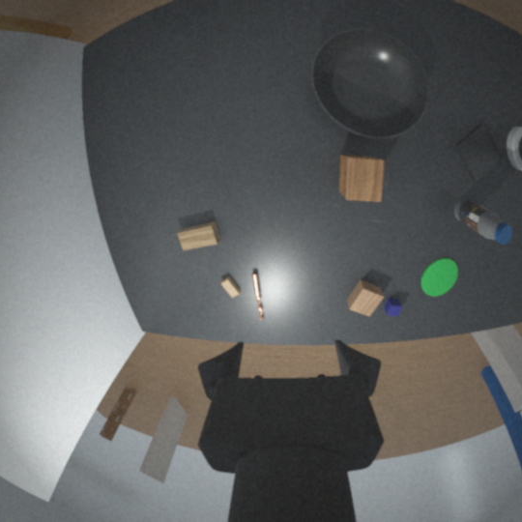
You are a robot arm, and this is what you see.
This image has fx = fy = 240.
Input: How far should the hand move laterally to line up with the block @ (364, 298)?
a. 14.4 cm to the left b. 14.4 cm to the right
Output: b. 14.4 cm to the right
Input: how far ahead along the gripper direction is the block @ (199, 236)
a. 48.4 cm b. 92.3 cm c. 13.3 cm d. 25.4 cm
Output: d. 25.4 cm
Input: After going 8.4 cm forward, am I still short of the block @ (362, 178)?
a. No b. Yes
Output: b. Yes
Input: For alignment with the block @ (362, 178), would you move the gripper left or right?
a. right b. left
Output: a. right
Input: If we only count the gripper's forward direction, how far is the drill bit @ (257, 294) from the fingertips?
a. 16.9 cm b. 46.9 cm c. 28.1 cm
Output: c. 28.1 cm
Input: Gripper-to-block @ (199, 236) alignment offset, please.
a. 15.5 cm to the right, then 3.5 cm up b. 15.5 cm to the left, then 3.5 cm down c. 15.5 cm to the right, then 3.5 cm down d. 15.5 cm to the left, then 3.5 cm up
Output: d. 15.5 cm to the left, then 3.5 cm up
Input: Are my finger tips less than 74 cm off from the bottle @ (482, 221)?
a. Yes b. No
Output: a. Yes
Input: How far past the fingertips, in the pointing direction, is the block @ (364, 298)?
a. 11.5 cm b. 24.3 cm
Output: b. 24.3 cm
